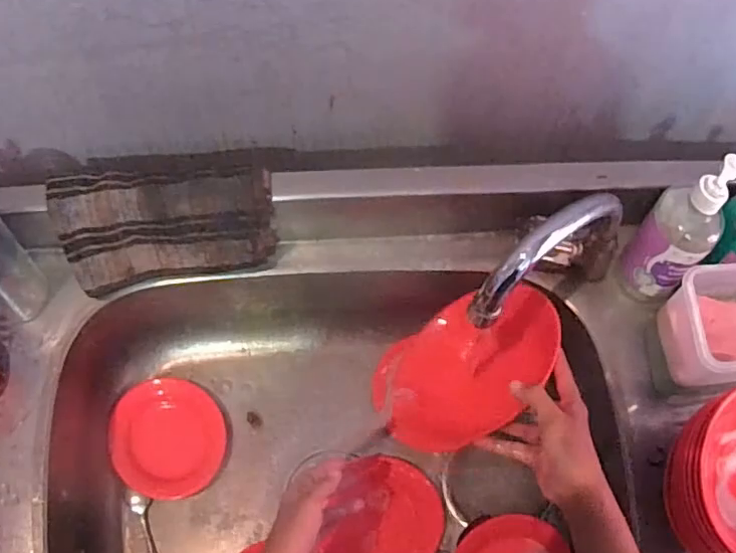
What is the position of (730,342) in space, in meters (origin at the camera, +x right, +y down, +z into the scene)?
(0.353, 0.072, 0.529)

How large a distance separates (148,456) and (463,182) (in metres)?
0.463

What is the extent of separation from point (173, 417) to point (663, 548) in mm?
535

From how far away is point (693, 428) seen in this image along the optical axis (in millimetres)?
481

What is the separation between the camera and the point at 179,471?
0.655 metres

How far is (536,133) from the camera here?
673 mm

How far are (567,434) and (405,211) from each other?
28.2cm

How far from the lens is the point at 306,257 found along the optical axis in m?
0.635

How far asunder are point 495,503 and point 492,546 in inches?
1.95

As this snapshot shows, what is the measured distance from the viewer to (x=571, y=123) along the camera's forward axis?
66.1cm

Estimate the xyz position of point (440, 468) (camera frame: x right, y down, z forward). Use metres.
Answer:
(0.081, 0.221, 0.685)

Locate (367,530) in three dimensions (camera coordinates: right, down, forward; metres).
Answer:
(-0.003, 0.276, 0.631)

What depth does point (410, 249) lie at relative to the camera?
0.640 meters

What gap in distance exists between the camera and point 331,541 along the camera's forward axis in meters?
0.622

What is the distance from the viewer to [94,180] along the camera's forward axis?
0.537m

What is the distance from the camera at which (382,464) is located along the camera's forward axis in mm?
661
